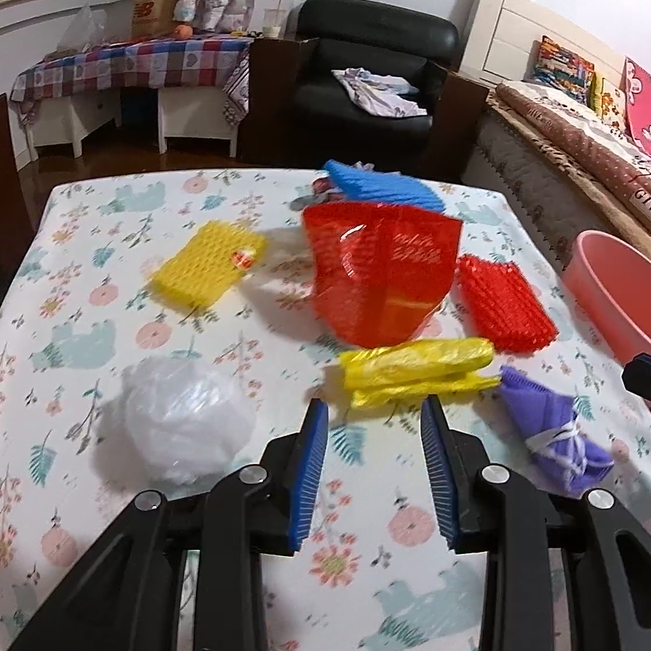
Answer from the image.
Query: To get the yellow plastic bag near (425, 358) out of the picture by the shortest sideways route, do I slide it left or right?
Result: right
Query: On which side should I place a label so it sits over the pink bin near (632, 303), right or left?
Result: right
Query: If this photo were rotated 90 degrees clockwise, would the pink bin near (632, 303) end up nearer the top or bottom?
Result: bottom
